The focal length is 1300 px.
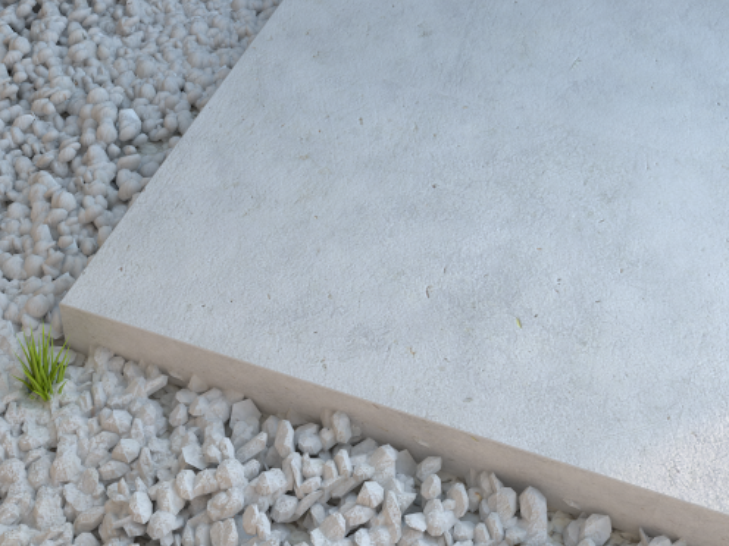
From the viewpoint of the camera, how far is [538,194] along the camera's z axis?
233 centimetres

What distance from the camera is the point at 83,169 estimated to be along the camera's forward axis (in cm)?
242

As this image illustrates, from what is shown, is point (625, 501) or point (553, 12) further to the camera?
point (553, 12)

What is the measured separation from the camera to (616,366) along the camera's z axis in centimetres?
205

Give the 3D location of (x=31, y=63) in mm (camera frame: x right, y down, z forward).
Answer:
(-681, -428, 2636)

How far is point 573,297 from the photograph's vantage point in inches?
84.8

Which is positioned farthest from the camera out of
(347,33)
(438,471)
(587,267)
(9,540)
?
(347,33)

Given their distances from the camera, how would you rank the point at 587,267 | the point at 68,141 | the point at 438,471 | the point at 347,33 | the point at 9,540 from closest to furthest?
the point at 9,540 → the point at 438,471 → the point at 587,267 → the point at 68,141 → the point at 347,33

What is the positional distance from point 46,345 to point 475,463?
69cm

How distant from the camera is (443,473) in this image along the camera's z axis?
203 cm

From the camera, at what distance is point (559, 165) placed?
2392 millimetres

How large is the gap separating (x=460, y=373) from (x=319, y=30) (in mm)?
939

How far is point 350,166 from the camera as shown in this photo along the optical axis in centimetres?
236

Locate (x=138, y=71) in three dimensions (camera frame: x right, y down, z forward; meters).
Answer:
(-0.46, -0.41, 2.66)

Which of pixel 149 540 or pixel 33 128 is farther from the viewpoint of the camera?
pixel 33 128

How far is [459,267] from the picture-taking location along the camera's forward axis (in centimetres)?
219

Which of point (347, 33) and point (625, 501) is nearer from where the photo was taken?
point (625, 501)

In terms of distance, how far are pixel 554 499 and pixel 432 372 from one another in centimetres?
27

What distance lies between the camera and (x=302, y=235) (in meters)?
2.23

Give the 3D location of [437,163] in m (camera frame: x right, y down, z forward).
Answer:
(0.13, -0.20, 2.38)

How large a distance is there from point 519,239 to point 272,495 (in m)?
0.65

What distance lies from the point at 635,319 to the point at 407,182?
1.58ft

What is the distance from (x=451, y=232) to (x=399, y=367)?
0.33 meters
